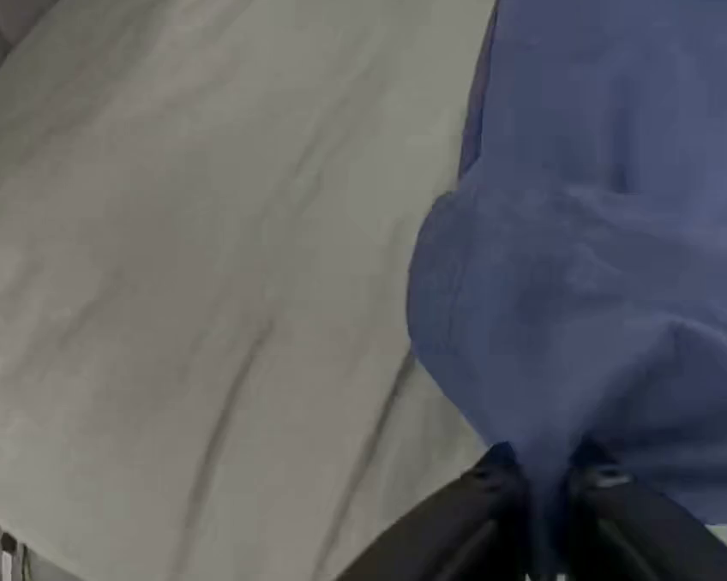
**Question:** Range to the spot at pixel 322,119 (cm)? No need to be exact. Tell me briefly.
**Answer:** Depth: 23 cm.

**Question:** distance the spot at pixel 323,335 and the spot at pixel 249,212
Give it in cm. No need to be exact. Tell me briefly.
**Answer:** About 7 cm, straight-line.

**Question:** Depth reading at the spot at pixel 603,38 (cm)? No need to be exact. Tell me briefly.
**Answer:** Estimated at 21 cm.

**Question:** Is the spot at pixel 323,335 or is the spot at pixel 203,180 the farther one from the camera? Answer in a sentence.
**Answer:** The spot at pixel 203,180 sits farther back.

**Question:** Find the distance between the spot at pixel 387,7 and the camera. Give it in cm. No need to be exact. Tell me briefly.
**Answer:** 26 cm, roughly.

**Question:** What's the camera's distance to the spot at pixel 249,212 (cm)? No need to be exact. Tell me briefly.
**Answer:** Somewhere near 21 cm.

